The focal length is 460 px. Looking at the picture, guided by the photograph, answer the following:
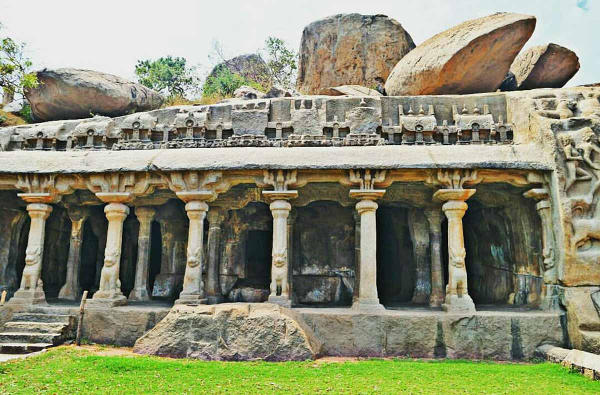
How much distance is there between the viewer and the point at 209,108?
12070mm

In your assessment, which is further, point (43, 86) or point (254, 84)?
point (254, 84)

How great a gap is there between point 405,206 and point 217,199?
480 cm

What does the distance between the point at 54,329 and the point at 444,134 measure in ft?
30.9

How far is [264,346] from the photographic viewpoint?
7.78 metres

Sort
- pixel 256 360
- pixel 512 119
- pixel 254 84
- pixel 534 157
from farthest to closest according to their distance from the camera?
pixel 254 84, pixel 512 119, pixel 534 157, pixel 256 360

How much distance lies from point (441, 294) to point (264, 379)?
5524mm

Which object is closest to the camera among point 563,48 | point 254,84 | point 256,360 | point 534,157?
point 256,360

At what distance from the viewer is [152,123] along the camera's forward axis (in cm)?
1195

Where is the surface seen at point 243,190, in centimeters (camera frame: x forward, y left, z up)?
(1142, 139, 18)

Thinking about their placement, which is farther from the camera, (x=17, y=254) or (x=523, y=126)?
(x=17, y=254)

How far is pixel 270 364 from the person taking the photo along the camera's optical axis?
737cm

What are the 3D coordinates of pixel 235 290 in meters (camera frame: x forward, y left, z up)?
(11.84, 1.66, -2.39)

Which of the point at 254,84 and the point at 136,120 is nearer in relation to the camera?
the point at 136,120

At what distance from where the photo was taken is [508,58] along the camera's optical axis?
12375 mm

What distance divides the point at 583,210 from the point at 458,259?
2435 mm

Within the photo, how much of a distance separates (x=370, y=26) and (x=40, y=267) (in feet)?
44.9

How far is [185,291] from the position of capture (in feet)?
31.5

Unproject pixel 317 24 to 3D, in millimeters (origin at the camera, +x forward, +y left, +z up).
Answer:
(17922, -688, 6699)

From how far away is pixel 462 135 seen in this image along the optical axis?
10969mm

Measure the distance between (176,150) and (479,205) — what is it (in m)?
7.64

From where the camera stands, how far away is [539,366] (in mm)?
7500

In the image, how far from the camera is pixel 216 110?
12.1 metres
